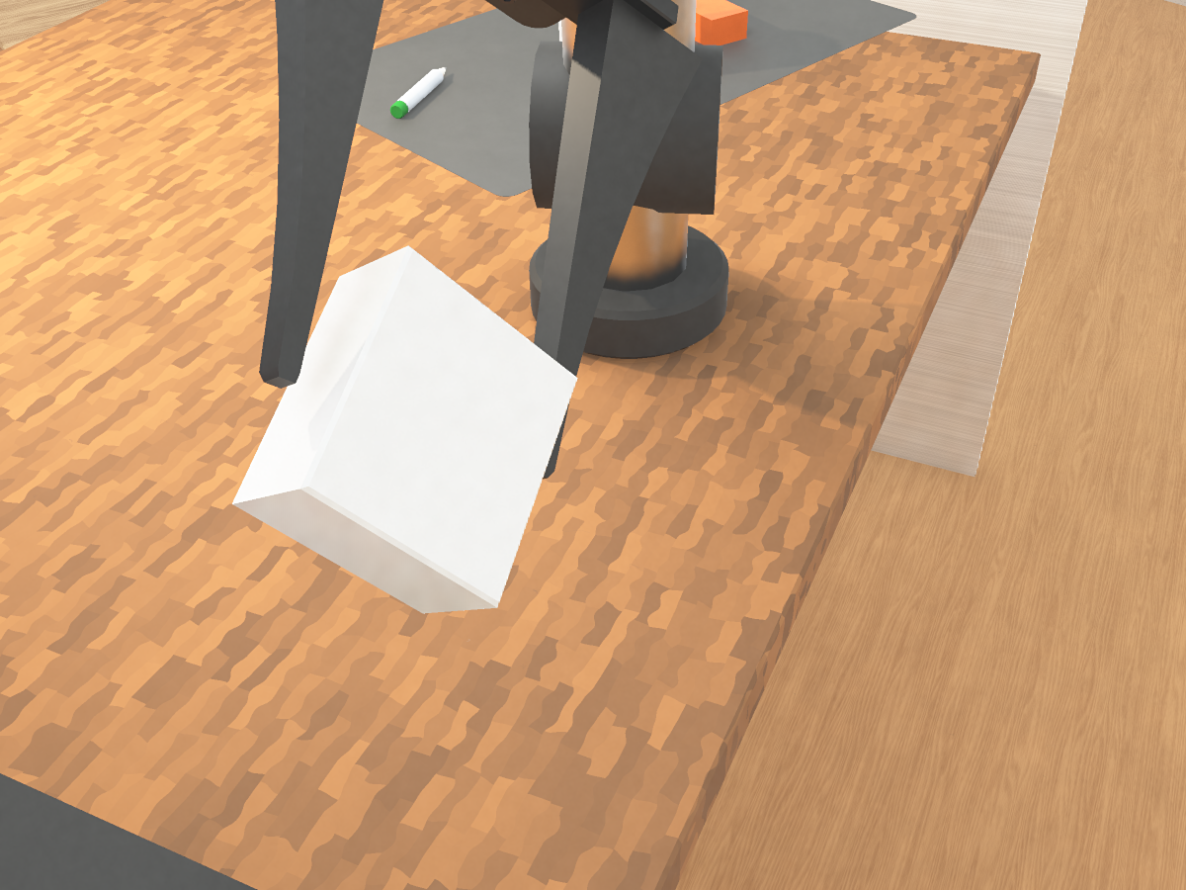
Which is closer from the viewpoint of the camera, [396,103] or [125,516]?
[125,516]

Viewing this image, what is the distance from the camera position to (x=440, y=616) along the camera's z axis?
601mm

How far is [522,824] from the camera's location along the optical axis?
510mm

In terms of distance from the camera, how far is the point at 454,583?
0.748 ft

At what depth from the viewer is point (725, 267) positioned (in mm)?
788

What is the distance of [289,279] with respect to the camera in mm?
223

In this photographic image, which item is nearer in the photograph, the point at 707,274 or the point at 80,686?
the point at 80,686

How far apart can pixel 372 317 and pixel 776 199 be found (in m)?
0.743

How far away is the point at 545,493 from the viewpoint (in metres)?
0.671

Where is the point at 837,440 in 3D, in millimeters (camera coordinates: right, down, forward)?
(139, -3, 703)

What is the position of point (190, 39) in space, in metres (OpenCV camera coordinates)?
(-0.391, -0.394, 1.199)

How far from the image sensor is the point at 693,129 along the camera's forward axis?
2.250 ft

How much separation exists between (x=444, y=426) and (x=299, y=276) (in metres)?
0.038

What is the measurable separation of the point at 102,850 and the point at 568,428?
0.527m

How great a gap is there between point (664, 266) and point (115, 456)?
0.341 meters

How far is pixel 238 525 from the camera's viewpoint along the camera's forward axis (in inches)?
25.77

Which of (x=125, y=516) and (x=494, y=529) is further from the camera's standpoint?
(x=125, y=516)
